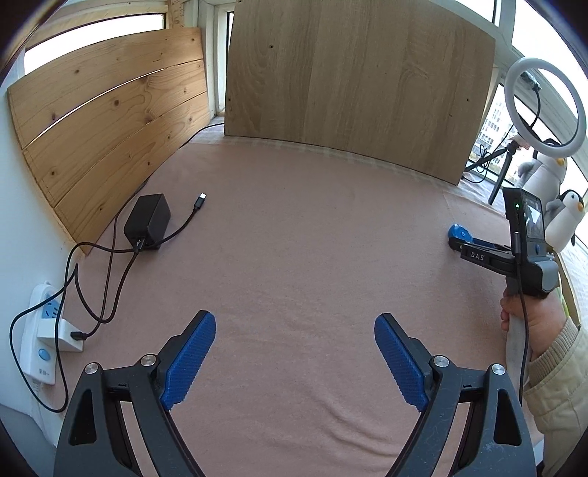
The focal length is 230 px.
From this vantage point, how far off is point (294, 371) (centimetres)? 17.7 cm
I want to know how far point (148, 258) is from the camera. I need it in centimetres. 23.1 cm
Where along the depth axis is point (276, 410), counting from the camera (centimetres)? 15.4 cm
